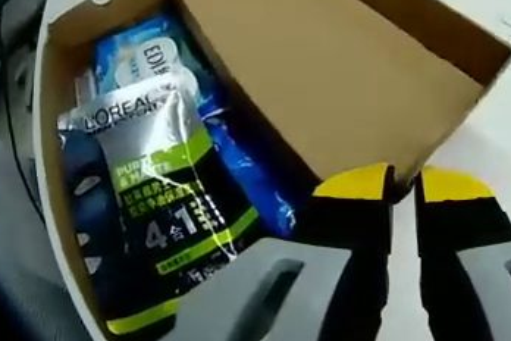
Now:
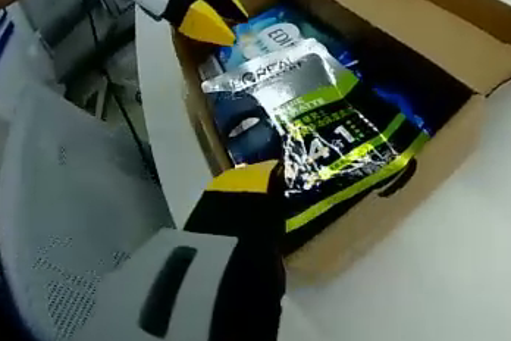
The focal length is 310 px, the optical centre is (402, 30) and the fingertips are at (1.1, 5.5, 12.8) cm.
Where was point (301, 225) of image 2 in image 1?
[131, 330]
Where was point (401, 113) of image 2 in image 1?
[253, 207]
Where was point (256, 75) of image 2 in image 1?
[109, 114]
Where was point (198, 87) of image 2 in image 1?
[54, 120]
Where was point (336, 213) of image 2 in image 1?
[167, 326]
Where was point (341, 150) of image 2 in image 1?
[180, 242]
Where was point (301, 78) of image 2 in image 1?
[153, 128]
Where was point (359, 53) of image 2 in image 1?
[225, 98]
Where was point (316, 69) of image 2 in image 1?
[171, 118]
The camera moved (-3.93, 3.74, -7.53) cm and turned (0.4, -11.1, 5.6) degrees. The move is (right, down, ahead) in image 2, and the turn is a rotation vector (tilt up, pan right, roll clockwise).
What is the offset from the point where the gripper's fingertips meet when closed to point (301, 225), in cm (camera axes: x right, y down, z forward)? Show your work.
Same point in image 1: (131, 330)
Lens distortion: too large to triangulate
Depth by eye ≈ 13.7 cm
Right of the camera ≈ -5.5 cm
Down from the camera ≈ 10.6 cm
From the fingertips = (right, down, depth) − fingertips = (-5.5, 10.6, 13.7) − (1.1, 5.5, 12.8) = (-6.6, 5.1, 0.9) cm
Between the fingers? no
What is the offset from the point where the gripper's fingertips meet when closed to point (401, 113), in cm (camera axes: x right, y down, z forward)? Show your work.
Same point in image 1: (253, 207)
Lens distortion: too large to triangulate
Depth by eye ≈ 21.2 cm
Right of the camera ≈ -0.1 cm
Down from the camera ≈ 5.9 cm
From the fingertips = (right, down, depth) − fingertips = (-0.1, 5.9, 21.2) − (1.1, 5.5, 12.8) = (-1.2, 0.4, 8.4) cm
Between the fingers? no
